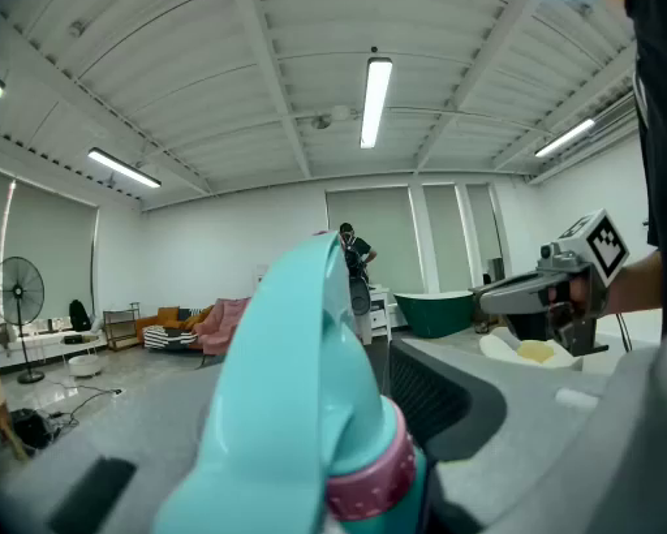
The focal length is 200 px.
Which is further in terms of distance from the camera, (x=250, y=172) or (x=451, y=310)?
(x=250, y=172)

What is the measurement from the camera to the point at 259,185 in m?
3.162

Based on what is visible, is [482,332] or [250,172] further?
[250,172]

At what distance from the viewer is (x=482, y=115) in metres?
1.525

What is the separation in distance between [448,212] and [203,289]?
4.726 meters

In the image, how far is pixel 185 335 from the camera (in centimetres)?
262.4

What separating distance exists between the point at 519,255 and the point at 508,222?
0.723 metres

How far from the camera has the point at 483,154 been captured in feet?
8.700

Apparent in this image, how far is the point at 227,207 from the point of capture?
131.78 inches

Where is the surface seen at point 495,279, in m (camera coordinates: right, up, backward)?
(3.189, -0.315, -3.165)

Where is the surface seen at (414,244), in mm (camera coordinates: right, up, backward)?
(1437, 392, -3274)

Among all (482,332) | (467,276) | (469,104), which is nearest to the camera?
(469,104)

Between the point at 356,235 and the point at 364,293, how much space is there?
131.7 cm

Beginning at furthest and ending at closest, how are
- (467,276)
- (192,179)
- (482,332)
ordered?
(467,276) > (192,179) > (482,332)

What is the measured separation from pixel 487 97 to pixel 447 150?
127.5 centimetres

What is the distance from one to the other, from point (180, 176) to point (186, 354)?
271.7 centimetres

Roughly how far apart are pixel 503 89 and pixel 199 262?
5197mm

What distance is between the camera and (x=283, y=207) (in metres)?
3.321

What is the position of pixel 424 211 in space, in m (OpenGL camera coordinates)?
(1.609, 0.979, -3.185)

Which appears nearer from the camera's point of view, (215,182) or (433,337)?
(433,337)

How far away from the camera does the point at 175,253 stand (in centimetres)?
333.4

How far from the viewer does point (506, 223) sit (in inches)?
117.45

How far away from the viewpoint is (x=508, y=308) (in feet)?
0.574
